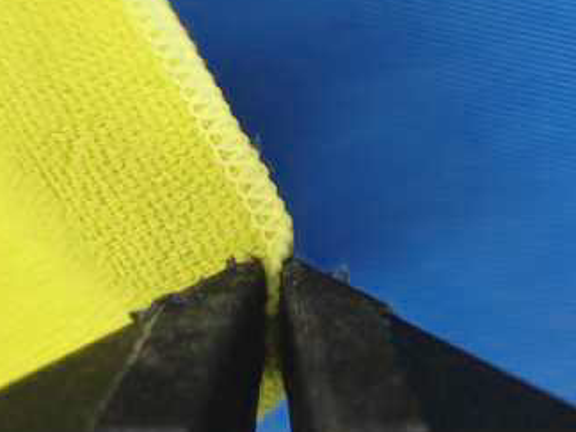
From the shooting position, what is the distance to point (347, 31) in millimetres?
248

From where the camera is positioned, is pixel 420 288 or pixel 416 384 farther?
pixel 420 288

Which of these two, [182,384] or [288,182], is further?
[288,182]

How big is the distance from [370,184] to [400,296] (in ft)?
0.080

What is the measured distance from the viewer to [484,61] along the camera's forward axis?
0.818ft

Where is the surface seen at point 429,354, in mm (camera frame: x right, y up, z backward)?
(13, -13, -106)

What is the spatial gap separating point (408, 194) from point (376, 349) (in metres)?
0.139

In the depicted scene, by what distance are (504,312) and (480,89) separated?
48 mm

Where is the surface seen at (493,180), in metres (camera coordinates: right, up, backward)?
(0.043, 0.008, -0.245)

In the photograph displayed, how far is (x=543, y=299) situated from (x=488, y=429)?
161 millimetres

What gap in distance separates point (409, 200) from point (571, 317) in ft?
0.136

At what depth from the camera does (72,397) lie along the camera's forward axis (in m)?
0.092

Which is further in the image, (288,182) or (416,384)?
(288,182)

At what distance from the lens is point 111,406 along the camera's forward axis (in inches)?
3.52

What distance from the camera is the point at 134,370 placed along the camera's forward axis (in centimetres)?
10.0

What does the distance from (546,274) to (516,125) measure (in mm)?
33

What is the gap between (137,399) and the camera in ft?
0.300

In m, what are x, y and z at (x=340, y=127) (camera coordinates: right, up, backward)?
(0.011, 0.019, -0.245)

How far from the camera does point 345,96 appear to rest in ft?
0.807

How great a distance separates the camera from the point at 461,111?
0.247 m

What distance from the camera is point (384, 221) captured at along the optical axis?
0.242 m
